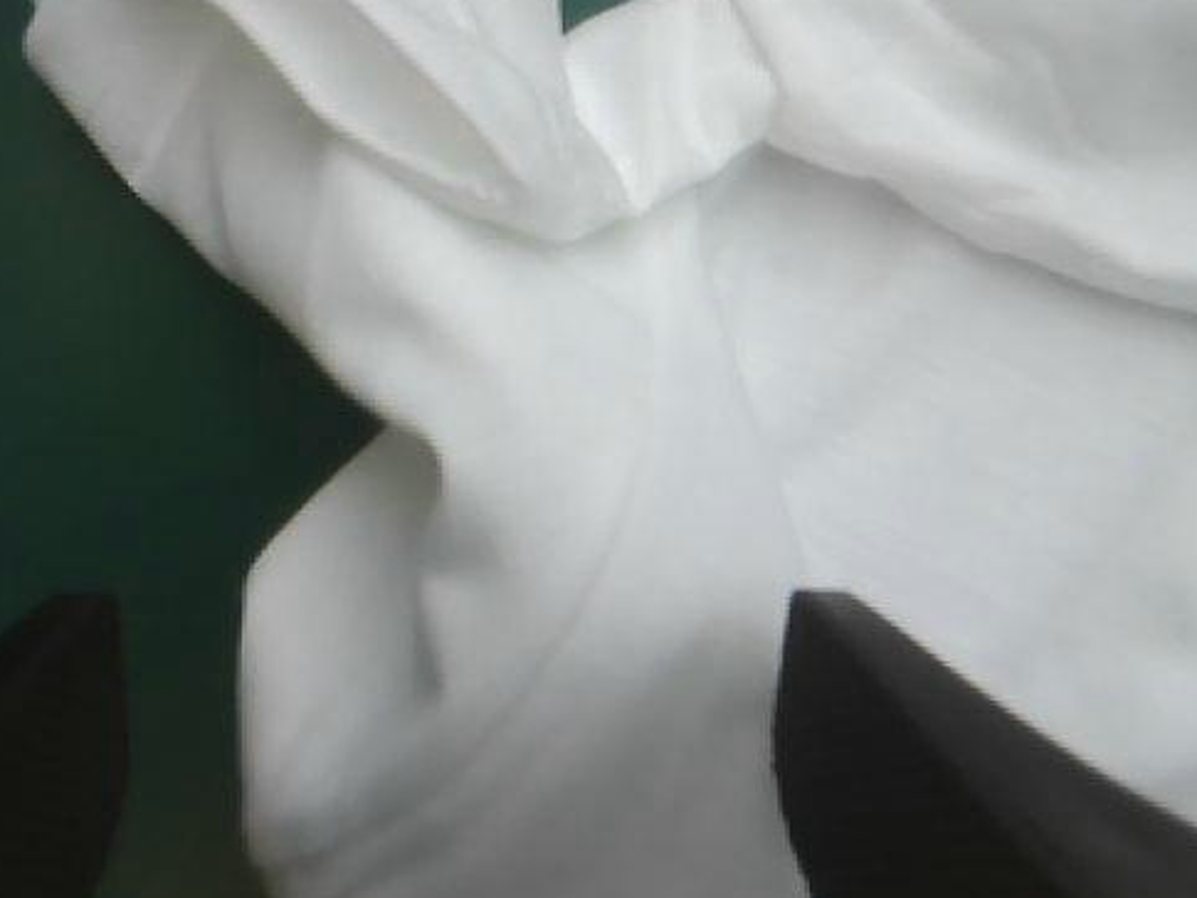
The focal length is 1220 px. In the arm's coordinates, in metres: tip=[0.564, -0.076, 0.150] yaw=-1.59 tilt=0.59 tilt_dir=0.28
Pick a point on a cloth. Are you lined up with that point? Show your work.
Cloth: at (828, 270)
Where the gripper would land: (507, 661)
Error right in the image ≈ 0.045 m
Error up in the image ≈ 0.054 m
Image right, in the arm's axes = (cos(yaw), sin(yaw)) = (cos(-1.59), sin(-1.59)) = (-0.019, -1.000)
Image up, in the arm's axes = (-sin(yaw), cos(yaw)) = (1.000, -0.019)
Move = error right × image right + error up × image up = 0.045 × (-0.019, -1.000) + 0.054 × (1.000, -0.019) = (0.053, -0.046) m
Goal = tip + move = (0.564, -0.076) + (0.053, -0.046) = (0.617, -0.122) m
Length of the move = √(0.053² + (-0.046)²) = 0.070 m
Lined up (within 0.02 m)? 0.070 ≥ 0.02, so no
